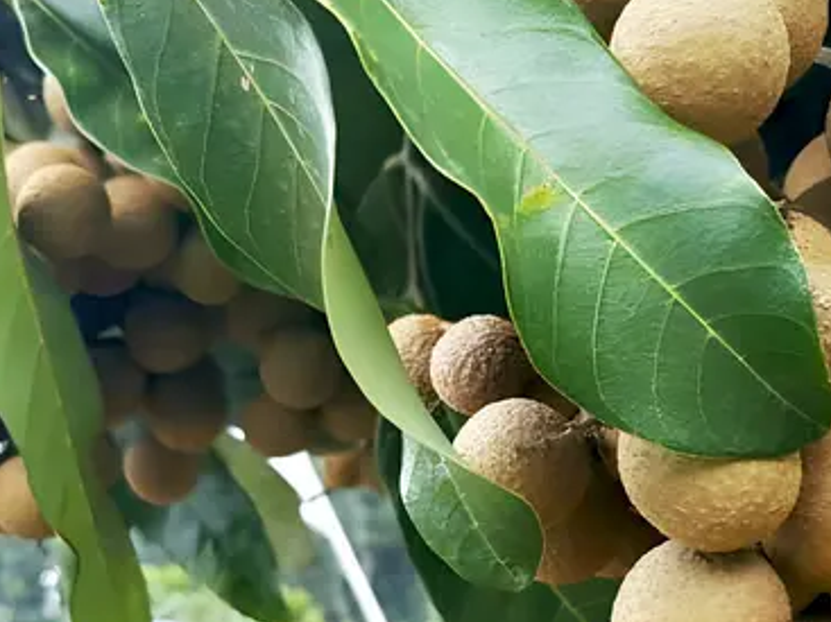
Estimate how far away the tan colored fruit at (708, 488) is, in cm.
26.2
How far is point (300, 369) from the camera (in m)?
0.541
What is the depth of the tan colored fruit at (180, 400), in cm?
57.4
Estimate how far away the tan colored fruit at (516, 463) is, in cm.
30.0
